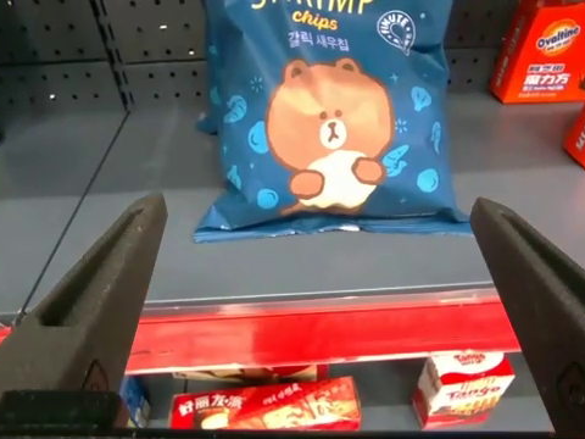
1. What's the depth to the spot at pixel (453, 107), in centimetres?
44.7 cm
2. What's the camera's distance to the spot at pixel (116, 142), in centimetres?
40.1 cm
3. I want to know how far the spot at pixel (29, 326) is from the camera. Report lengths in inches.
2.9 in
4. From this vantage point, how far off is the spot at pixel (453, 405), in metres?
0.537 m
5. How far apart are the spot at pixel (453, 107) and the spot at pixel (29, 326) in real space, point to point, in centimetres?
46.4 cm
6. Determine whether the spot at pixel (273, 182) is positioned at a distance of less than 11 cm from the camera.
No
